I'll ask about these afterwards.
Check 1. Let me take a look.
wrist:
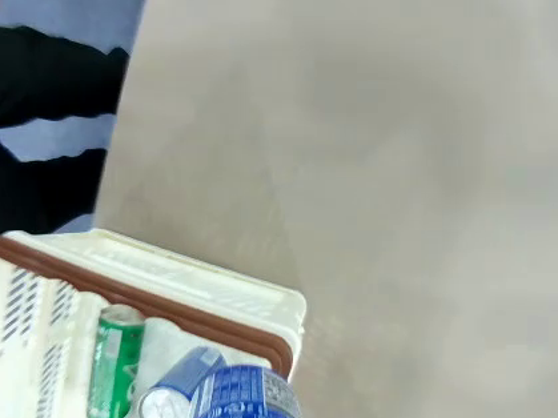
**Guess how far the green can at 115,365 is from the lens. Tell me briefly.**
It's about 40.8 cm away.

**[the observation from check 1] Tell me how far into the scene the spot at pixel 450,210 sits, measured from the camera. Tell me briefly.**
The spot at pixel 450,210 sits about 49.1 cm away.

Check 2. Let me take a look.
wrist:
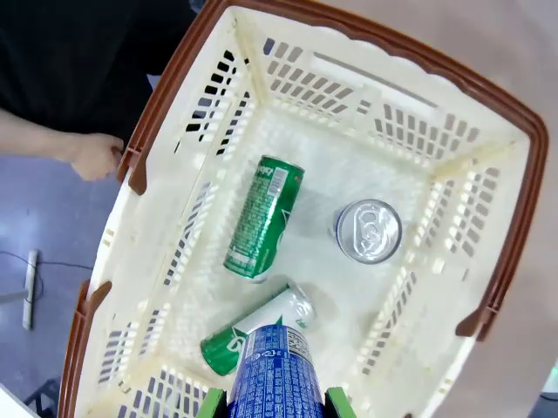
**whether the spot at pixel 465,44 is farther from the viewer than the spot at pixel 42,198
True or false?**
false

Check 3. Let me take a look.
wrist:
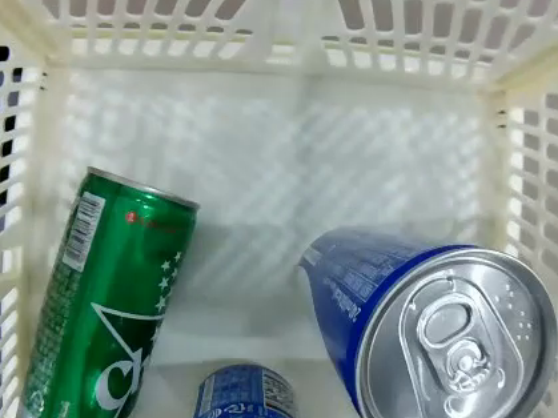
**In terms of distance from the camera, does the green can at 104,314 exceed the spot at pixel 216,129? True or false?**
false

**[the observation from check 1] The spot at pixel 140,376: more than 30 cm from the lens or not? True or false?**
true

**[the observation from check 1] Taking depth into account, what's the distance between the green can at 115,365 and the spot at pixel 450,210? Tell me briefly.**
They're about 36.9 cm apart.

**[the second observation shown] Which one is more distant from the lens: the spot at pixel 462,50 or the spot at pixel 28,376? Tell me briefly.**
The spot at pixel 28,376 sits farther back.

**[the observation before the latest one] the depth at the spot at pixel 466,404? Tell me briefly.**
It's about 32.3 cm away.

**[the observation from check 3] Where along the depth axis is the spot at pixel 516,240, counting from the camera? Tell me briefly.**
The depth is 20.2 cm.

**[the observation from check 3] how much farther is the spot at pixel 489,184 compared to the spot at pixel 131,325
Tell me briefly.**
The spot at pixel 489,184 is 5.1 cm farther back.

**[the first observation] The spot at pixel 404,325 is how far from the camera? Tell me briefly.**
47.7 cm.

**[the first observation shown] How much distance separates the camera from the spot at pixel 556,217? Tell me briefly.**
The depth is 47.9 cm.

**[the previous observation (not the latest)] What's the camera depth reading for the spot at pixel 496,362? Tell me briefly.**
About 31.2 cm from the camera.

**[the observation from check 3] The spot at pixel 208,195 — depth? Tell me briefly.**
It's 22.9 cm away.

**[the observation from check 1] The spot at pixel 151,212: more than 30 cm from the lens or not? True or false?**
true

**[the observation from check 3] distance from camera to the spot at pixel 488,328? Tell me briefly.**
About 10.1 cm.

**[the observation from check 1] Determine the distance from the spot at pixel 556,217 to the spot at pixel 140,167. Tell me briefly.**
approx 46.7 cm

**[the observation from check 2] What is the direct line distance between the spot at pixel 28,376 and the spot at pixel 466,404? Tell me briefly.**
They're about 183.6 cm apart.

